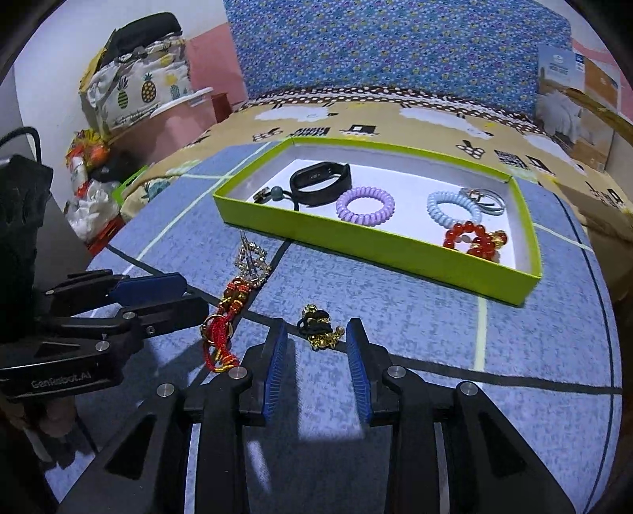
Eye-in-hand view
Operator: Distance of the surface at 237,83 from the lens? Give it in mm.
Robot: 1124 mm.
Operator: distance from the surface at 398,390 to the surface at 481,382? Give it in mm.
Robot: 80 mm.
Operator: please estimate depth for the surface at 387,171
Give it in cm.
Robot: 26.1 cm.
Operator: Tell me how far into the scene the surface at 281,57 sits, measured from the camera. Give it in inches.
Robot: 38.2 in.
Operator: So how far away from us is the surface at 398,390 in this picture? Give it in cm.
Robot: 6.9 cm.
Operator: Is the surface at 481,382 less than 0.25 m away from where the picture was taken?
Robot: Yes.
